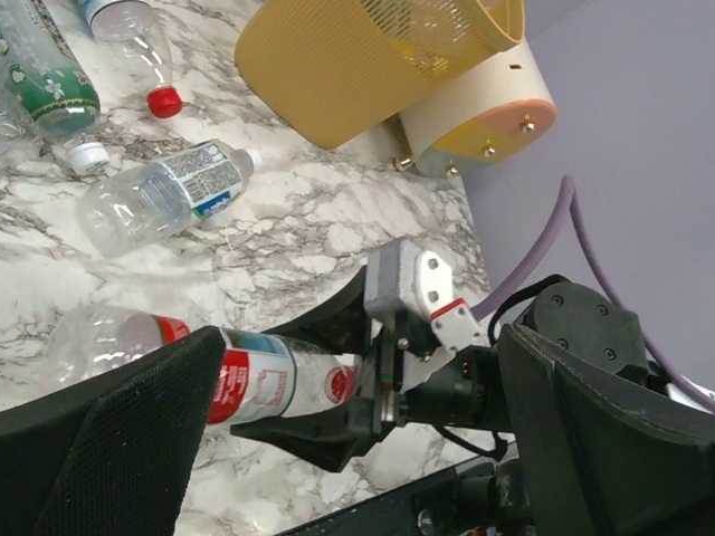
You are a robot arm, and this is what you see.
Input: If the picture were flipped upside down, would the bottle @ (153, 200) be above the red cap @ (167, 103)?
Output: yes
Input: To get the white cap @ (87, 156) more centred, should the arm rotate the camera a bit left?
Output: yes
